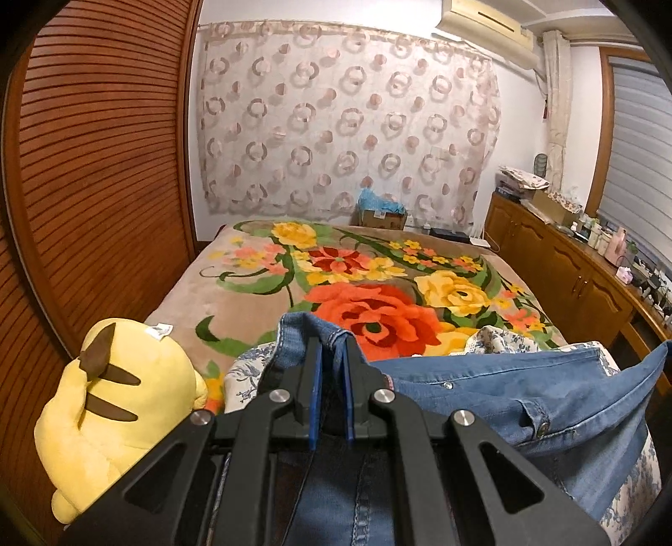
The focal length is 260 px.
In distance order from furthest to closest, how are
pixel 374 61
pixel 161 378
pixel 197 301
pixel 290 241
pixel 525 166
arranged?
pixel 525 166
pixel 374 61
pixel 290 241
pixel 197 301
pixel 161 378

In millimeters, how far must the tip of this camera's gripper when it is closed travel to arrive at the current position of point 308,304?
639

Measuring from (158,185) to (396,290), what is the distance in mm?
885

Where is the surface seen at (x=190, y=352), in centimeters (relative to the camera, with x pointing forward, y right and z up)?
(48.2, -31.3, -16.0)

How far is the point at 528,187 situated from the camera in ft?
4.602

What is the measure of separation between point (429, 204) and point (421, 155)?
1.278 feet

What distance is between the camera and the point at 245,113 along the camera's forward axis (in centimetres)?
143.7

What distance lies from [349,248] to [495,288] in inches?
26.19

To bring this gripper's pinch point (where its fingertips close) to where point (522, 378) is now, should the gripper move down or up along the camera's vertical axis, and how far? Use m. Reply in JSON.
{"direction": "down", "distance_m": 0.091}

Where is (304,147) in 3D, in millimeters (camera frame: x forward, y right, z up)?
(1615, -207, 909)

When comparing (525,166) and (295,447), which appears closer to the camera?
(295,447)

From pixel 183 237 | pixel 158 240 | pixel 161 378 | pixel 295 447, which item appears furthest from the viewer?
pixel 183 237

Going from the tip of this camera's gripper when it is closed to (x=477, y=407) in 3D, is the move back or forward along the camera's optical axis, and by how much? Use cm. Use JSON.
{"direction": "forward", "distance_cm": 5.2}

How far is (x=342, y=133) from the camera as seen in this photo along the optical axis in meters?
1.579

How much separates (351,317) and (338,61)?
166.0cm

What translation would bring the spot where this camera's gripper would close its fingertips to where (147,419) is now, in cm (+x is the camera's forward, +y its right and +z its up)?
(13.2, -27.4, -17.2)

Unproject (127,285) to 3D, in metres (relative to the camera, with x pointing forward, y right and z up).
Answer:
(0.547, -0.574, -0.018)

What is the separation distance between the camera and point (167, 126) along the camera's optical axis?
0.620 metres

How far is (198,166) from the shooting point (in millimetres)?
1615

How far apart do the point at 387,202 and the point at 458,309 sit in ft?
3.895

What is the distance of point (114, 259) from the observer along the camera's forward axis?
1.587 ft

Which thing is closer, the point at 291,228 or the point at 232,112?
the point at 291,228

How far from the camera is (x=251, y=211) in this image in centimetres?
184.6

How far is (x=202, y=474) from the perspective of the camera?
0.144ft

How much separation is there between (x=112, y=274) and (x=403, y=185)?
6.014 feet

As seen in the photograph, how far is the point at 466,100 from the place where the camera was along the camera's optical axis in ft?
4.543

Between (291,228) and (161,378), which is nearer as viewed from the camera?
(161,378)
